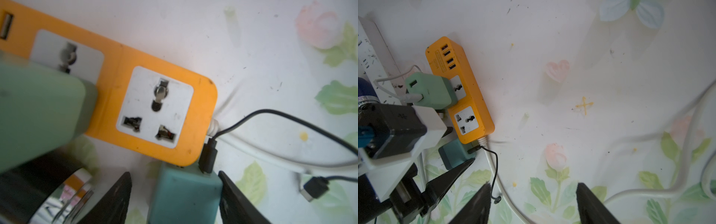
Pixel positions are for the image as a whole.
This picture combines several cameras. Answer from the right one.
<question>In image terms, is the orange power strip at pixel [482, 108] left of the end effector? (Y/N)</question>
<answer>Y</answer>
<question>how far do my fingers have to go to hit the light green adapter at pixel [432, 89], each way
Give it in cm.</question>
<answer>left by 13.3 / up by 4.6 / forward by 9.7</answer>
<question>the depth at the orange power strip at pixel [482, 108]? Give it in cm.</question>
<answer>21.0</answer>
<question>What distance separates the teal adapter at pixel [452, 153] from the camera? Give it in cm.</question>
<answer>21.1</answer>
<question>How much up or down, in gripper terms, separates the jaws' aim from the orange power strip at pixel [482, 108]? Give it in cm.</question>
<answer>up by 0.6</answer>
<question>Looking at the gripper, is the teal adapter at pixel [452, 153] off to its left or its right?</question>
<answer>left</answer>
